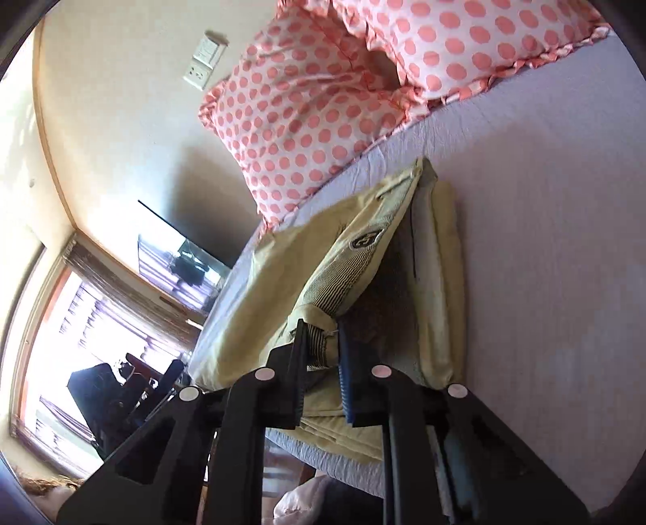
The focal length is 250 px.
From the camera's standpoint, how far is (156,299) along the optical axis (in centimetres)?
267.4

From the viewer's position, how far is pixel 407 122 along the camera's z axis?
0.322 m

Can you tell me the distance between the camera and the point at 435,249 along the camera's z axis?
13.4cm

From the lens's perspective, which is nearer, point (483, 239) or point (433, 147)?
point (483, 239)

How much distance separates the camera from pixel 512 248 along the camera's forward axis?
0.115 metres

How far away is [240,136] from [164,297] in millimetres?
2988

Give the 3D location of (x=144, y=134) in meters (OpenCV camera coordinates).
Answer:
(-0.683, -0.493, 0.678)

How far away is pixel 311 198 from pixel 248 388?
17.97 inches

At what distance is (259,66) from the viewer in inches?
14.96

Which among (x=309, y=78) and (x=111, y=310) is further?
(x=111, y=310)

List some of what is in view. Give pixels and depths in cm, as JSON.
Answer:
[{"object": "pants", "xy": [363, 258], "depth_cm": 12.7}, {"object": "chair", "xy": [133, 379], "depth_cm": 15.5}]

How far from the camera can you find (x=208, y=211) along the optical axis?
38.66 inches

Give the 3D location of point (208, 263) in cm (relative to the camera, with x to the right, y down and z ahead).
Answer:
(-51.0, 0.5, 103.7)

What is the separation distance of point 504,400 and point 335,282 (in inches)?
4.11

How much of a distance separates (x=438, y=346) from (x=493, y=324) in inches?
1.35

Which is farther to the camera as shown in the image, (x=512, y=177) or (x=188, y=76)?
(x=188, y=76)

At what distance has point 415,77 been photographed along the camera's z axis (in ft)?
0.921

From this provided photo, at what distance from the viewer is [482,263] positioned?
128 mm
